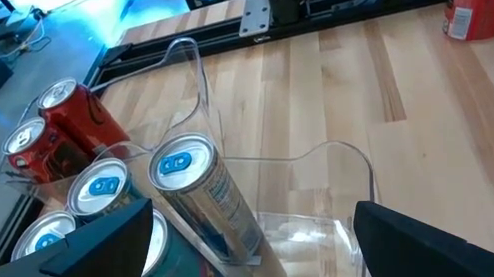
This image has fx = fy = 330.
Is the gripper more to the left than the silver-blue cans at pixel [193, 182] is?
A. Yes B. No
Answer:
B
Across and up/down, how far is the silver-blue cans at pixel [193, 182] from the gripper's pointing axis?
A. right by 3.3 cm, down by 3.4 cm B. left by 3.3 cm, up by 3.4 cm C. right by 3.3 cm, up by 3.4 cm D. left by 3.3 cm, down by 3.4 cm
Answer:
D
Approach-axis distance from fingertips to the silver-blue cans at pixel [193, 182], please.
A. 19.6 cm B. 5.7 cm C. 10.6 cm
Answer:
C
